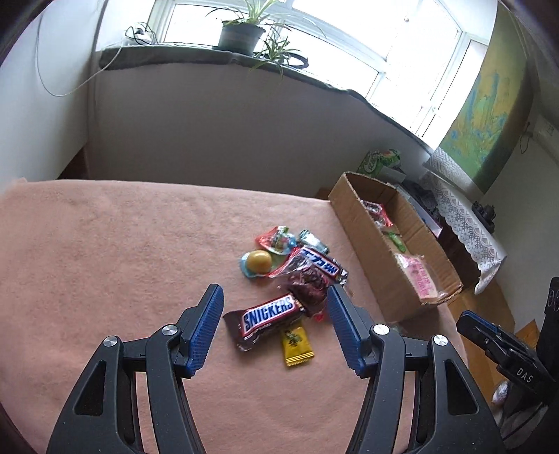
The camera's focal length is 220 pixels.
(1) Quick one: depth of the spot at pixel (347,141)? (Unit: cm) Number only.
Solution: 78.3
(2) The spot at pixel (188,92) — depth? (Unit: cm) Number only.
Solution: 50.2
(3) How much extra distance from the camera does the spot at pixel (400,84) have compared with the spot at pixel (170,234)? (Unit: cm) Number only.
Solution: 104.1
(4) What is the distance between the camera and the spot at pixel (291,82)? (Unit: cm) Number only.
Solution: 56.0
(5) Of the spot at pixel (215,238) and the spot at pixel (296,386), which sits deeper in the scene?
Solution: spot at pixel (215,238)
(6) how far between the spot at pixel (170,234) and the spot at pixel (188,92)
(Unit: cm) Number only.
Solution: 52.0
